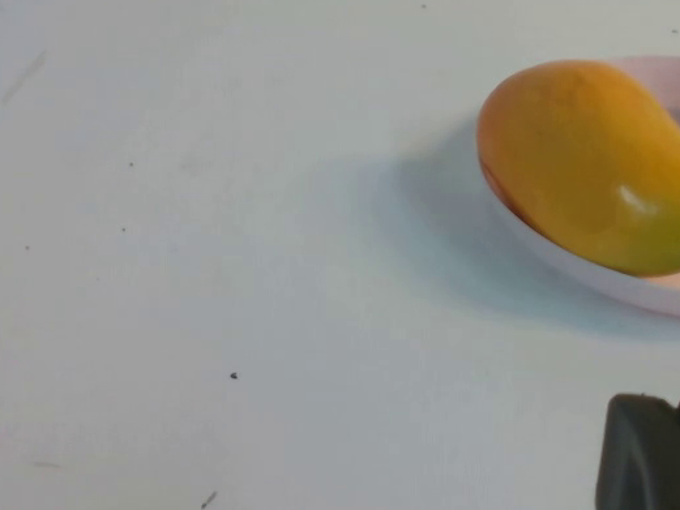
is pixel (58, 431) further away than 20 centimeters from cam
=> yes
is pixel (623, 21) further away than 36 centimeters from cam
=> yes
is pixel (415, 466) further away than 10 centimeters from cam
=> yes
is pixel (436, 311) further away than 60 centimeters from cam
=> no
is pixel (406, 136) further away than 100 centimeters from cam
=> no
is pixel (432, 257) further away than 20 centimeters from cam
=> yes
